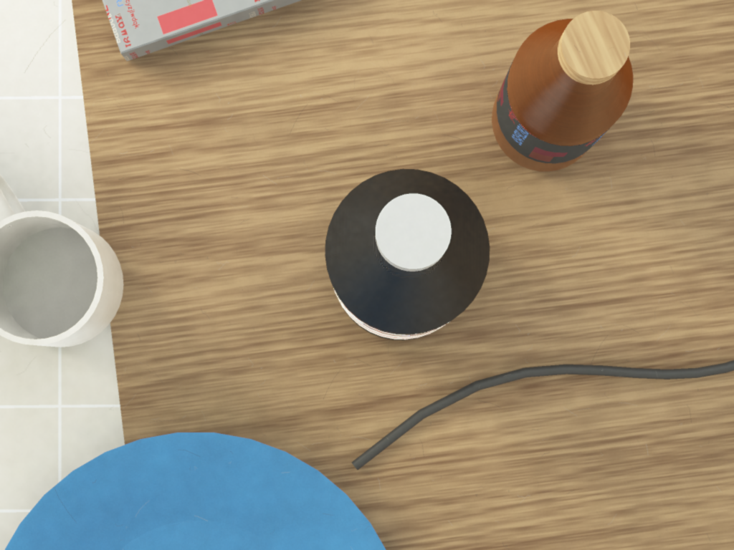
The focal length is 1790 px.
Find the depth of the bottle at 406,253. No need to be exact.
28 inches
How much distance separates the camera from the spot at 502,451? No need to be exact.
40 inches
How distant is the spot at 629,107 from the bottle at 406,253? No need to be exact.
14 inches
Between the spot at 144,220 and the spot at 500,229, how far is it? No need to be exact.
8 inches
